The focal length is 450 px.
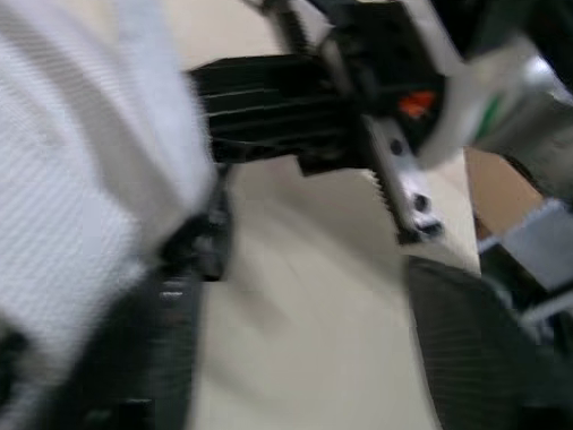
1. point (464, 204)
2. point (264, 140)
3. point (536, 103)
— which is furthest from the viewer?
point (464, 204)

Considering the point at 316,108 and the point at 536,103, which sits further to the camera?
the point at 536,103

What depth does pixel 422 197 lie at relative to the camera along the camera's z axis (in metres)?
0.148

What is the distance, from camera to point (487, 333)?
7.1cm

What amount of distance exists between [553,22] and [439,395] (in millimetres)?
92

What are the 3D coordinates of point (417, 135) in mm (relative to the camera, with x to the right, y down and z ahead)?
(48, -29, 167)

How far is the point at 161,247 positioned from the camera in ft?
0.299

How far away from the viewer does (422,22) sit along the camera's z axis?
0.497ft

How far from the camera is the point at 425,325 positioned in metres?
0.093

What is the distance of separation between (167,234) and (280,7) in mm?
115

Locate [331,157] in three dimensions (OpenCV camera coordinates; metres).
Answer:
(0.017, -0.021, 0.172)

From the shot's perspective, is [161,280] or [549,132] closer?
[161,280]

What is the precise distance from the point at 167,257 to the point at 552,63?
0.106 m

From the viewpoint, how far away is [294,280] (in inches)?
7.24

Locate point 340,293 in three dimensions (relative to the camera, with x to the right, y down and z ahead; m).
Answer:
(0.024, 0.035, 0.198)

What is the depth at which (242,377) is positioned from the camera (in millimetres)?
142

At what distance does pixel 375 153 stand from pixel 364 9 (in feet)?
0.150

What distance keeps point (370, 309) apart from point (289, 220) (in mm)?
56

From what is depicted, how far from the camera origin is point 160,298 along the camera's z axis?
3.18 inches

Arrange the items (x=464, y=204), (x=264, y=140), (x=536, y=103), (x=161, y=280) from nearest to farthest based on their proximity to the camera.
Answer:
1. (x=161, y=280)
2. (x=264, y=140)
3. (x=536, y=103)
4. (x=464, y=204)

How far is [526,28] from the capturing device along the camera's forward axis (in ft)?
0.395

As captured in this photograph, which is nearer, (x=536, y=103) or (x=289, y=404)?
(x=289, y=404)

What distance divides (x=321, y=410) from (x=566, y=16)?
0.443ft
